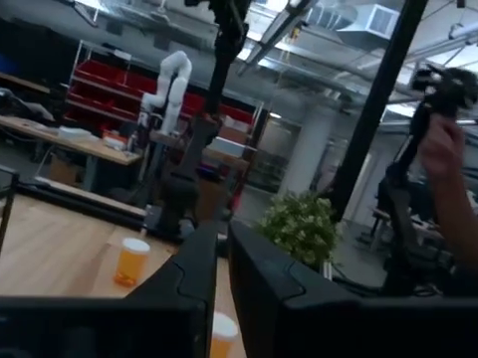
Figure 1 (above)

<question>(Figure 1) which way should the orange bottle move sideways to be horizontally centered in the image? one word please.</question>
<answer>Right</answer>
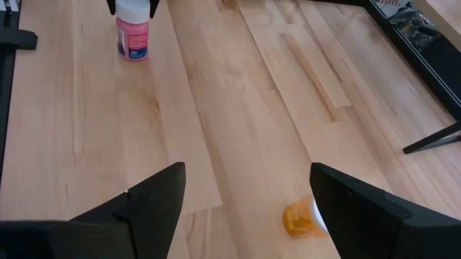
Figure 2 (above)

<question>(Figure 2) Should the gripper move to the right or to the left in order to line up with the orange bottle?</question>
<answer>Right</answer>
